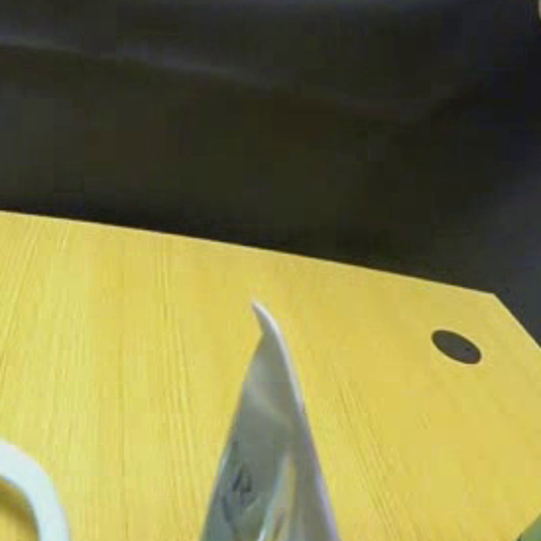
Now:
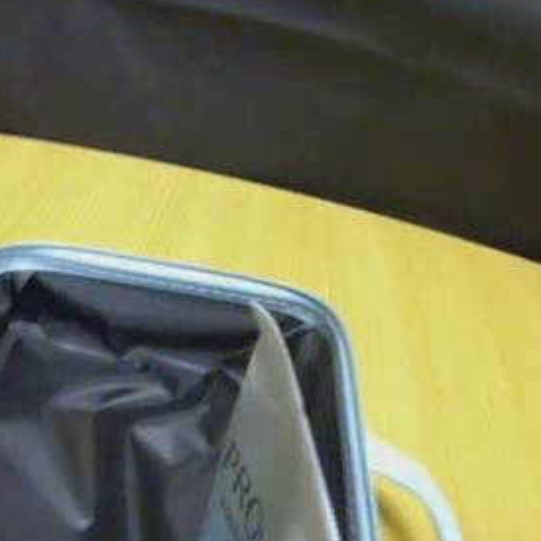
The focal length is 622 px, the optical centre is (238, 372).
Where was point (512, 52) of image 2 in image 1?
[209, 31]
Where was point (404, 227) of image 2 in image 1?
[124, 233]
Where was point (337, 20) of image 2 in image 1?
[23, 27]
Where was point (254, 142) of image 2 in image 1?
out of view
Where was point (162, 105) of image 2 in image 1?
out of view
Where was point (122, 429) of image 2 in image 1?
out of view
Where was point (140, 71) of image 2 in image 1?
out of view
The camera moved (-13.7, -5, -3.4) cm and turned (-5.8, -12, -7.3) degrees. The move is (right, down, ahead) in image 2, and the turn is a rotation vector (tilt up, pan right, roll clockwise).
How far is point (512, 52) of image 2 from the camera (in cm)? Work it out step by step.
In image 1: (209, 31)
Lens distortion: too large to triangulate
Depth by eye: about 46.6 cm
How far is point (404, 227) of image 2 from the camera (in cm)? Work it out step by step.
In image 1: (124, 233)
Lens distortion: too large to triangulate
Depth by eye: about 61.9 cm
